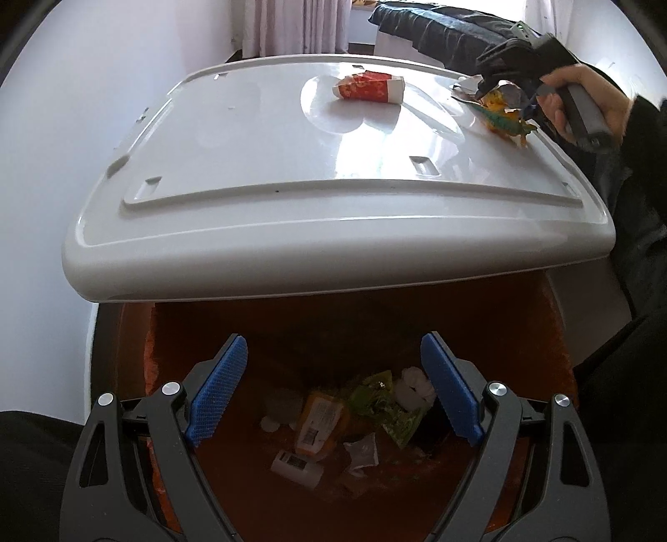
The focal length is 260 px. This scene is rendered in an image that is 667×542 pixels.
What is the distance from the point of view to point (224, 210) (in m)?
0.15

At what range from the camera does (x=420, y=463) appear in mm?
328

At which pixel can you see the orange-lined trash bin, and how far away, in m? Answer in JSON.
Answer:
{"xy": [537, 333], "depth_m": 0.190}

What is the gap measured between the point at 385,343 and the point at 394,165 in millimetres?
221

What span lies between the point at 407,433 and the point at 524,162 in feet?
1.40

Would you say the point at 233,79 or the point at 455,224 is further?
the point at 233,79

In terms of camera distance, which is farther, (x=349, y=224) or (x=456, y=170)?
(x=456, y=170)

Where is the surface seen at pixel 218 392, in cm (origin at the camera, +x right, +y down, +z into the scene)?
(-4.3, 4.4, 8.0)

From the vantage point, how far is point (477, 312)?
0.862 feet

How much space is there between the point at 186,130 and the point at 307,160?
0.15 meters

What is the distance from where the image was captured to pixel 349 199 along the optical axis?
0.522 feet

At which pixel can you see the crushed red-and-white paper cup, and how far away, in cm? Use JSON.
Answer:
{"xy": [370, 86], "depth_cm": 23.1}

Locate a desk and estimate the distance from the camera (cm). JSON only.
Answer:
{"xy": [259, 166], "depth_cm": 17.1}

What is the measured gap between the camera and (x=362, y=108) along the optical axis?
233 millimetres

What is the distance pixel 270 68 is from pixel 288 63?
36mm

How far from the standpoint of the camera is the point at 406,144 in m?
0.20

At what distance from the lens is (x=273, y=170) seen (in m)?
0.17

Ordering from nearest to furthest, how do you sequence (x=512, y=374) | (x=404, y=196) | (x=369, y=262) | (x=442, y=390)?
(x=442, y=390) → (x=369, y=262) → (x=404, y=196) → (x=512, y=374)

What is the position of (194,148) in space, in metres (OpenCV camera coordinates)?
(-0.125, -0.109, 0.185)

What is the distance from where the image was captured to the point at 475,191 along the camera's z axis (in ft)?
0.58
